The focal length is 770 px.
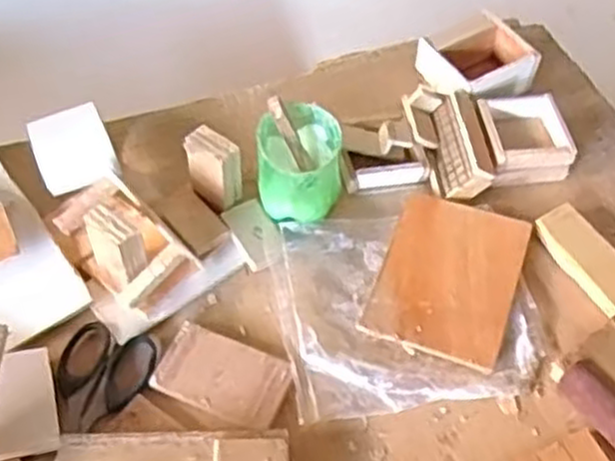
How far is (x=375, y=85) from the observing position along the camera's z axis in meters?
0.623

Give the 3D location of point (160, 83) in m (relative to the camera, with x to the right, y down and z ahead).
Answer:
(-0.183, -0.183, 0.964)

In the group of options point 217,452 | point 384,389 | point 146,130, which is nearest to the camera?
point 217,452

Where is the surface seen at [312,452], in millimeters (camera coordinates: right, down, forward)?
(3, 128, 446)

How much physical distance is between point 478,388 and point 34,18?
71.5 centimetres

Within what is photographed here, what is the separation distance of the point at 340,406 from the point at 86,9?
0.666m

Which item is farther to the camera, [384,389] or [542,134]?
[542,134]

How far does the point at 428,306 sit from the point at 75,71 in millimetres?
623

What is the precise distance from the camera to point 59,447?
0.431 metres

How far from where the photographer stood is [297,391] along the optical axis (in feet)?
1.520

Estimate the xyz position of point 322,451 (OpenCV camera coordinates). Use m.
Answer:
(0.009, 0.128, 0.448)

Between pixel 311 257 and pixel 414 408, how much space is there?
0.121 m

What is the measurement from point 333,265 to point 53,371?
0.189 meters

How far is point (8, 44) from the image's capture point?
0.925m

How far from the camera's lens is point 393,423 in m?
0.461

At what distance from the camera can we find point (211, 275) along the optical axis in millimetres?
519

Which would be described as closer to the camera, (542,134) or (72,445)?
(72,445)

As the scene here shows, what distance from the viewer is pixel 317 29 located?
38.70 inches

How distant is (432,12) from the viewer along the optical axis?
3.354 ft

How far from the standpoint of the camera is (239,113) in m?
0.618

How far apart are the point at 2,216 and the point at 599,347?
15.29 inches

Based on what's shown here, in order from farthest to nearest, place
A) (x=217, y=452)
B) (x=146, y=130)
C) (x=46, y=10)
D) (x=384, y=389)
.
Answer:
1. (x=46, y=10)
2. (x=146, y=130)
3. (x=384, y=389)
4. (x=217, y=452)

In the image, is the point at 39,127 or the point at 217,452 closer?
the point at 217,452
